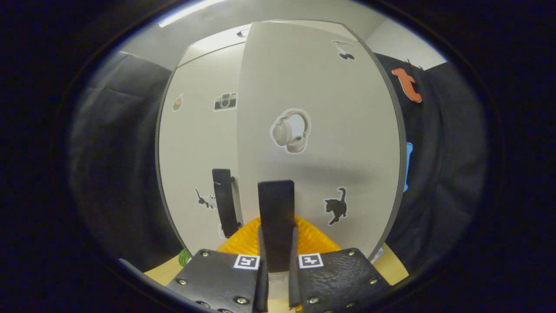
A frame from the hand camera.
Estimate how far from the lens the spot at (172, 138) is. In centimeters, please. Tell me briefly.
About 24.1 centimetres from the camera.
hey which is further back, the spot at (284, 255) or the spot at (320, 69)
Answer in a sentence.
The spot at (320, 69) is more distant.
Find the distance between the spot at (214, 140) and the camera. In centimeters, please. Answer in a sentence.
It's roughly 22.7 centimetres from the lens.
Which is closest to the camera between the spot at (372, 247) and the spot at (350, 177)? Answer in a sentence.
The spot at (350, 177) is closest.
Distance from the spot at (284, 255) to the spot at (172, 138)? In centimeters, please. Tell me briefly.
Somewhere around 32.0 centimetres.
